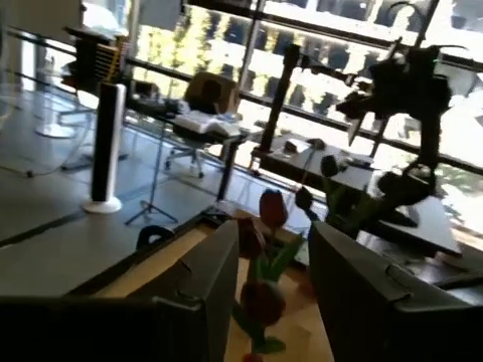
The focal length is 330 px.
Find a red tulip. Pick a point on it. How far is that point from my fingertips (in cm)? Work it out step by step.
Where the fingertips would meet: pixel (270, 241), depth ≈ 11.0 cm
Red tulip: pixel (274, 215), depth ≈ 37.1 cm
Forward = object depth - fingertip depth = 37.1 - 11.0 = 26.1 cm
Right of the fingertips ≈ 2.8 cm
Down from the fingertips ≈ 1.7 cm
Distance = √(forward² + right² + down²) = √(26.1² + 2.8² + 1.7²) = 26.3 cm
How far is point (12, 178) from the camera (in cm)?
248.3
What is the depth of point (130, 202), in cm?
261.5
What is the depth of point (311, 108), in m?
3.319
